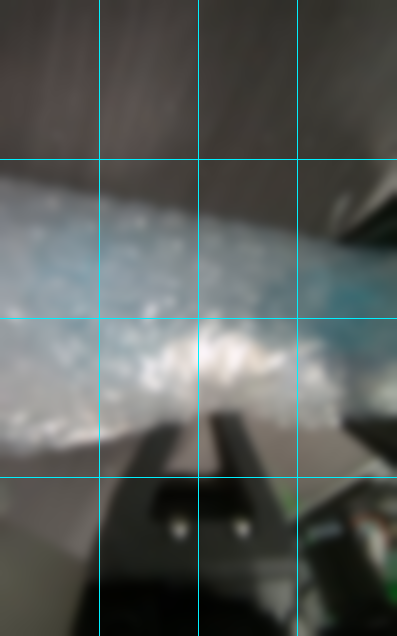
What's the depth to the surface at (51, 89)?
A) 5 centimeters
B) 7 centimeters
B) 7 centimeters
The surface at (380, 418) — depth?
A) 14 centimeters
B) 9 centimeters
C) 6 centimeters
C) 6 centimeters
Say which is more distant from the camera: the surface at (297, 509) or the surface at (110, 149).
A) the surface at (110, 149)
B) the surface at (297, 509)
B) the surface at (297, 509)
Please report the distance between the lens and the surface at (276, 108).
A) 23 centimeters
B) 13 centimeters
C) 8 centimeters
C) 8 centimeters
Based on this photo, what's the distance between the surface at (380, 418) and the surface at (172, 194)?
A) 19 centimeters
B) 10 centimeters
B) 10 centimeters
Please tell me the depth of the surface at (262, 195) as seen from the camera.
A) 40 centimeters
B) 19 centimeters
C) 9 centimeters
C) 9 centimeters
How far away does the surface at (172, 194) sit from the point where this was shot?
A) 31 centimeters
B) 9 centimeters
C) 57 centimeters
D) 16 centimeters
B) 9 centimeters
